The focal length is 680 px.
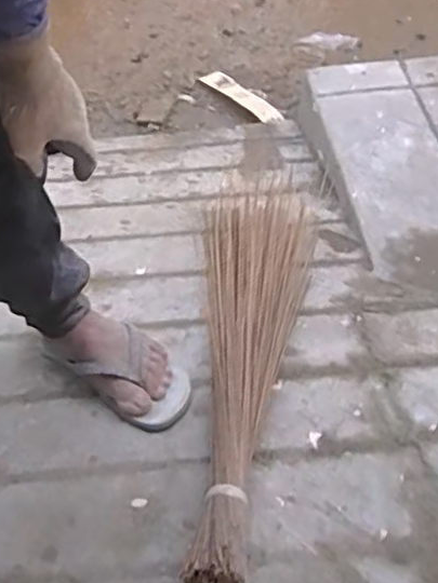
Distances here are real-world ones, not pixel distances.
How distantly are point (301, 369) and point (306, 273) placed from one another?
0.199m

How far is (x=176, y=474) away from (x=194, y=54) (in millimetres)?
1318

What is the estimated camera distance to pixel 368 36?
5.848 ft

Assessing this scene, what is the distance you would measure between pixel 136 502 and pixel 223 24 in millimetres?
1517

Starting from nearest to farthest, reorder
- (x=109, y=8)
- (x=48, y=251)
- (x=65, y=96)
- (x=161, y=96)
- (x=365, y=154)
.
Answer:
1. (x=65, y=96)
2. (x=48, y=251)
3. (x=365, y=154)
4. (x=161, y=96)
5. (x=109, y=8)

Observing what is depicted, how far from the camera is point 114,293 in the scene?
1006 mm

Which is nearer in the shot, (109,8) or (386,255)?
(386,255)

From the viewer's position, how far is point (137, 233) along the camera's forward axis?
1136 millimetres

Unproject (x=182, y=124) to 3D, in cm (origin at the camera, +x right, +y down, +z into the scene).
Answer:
(-8.5, -38.8, 154.1)

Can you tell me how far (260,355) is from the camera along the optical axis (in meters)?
0.795

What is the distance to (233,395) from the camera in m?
0.751

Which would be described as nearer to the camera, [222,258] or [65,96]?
[65,96]

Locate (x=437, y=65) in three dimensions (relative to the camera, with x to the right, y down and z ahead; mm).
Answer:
(457, -473, 1374)

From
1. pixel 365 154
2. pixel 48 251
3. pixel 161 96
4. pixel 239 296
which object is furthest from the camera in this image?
pixel 161 96

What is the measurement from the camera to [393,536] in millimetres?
658

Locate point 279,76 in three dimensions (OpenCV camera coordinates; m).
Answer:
(0.153, -0.542, 1.657)

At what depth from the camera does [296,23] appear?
184.9 cm

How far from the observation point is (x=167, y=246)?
43.12 inches

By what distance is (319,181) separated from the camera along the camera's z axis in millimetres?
1245

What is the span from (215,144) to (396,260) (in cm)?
55.7

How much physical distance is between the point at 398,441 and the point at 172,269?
1.436 ft

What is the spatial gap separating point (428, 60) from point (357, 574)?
43.35 inches
